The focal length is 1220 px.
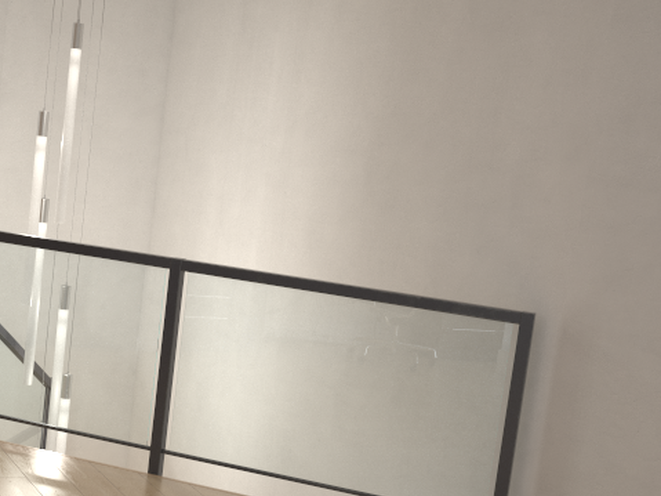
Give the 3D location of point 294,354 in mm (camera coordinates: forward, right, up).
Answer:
(5348, -158, -465)

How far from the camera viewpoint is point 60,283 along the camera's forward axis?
5654 millimetres

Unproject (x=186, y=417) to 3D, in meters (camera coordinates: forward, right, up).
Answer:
(5.51, -0.65, -0.77)

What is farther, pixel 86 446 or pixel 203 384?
pixel 86 446

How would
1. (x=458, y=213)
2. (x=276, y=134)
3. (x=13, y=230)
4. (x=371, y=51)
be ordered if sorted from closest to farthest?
(x=458, y=213), (x=371, y=51), (x=276, y=134), (x=13, y=230)

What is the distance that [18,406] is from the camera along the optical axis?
226 inches

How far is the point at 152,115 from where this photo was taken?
8.99 meters

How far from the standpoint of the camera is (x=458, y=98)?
5.75 metres

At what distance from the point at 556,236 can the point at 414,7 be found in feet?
5.35

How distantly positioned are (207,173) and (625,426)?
166 inches

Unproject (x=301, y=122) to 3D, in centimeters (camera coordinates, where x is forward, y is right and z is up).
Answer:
(710, -17, 72)

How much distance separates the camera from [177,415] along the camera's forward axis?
5517mm

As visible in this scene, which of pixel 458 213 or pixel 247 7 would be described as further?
pixel 247 7

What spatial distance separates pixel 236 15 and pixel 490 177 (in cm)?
305

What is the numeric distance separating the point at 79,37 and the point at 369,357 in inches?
106

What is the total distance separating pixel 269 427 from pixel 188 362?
47 centimetres

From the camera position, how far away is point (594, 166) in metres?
4.92

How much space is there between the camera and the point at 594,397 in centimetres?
482

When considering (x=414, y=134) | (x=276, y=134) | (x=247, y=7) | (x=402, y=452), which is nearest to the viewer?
(x=402, y=452)

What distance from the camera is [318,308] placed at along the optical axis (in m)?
5.31

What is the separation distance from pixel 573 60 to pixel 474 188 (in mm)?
785

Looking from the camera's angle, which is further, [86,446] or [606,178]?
[86,446]

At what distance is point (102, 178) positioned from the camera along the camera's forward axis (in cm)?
886
